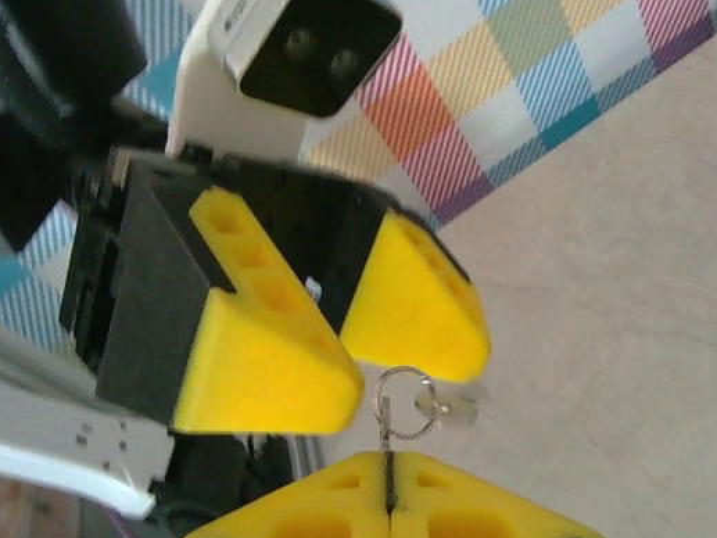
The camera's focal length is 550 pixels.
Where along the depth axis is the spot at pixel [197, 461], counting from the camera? 0.447 m, roughly.
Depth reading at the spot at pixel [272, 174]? 0.175 m or so.
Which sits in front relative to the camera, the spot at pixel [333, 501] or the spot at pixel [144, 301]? The spot at pixel [333, 501] is nearer.
